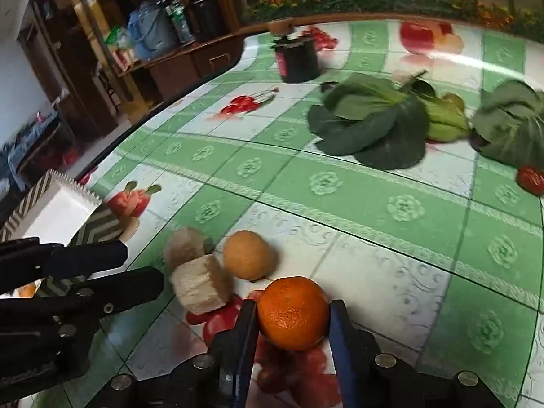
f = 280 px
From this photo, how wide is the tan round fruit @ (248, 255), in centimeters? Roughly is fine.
3 cm

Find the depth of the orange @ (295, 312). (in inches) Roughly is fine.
4 in

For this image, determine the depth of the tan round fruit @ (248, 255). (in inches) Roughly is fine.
5 in

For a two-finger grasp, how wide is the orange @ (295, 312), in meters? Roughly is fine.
0.03 m

